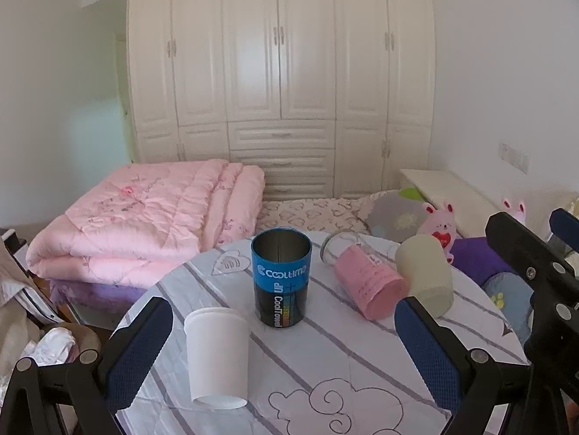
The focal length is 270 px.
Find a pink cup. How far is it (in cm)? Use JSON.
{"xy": [376, 288], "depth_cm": 29.1}
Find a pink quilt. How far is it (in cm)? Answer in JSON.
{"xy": [146, 219], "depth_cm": 90.4}
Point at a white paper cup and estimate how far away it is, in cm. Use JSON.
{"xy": [216, 331], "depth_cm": 23.7}
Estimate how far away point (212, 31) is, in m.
1.511
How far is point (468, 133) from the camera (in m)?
1.315
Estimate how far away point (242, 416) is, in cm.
20.7
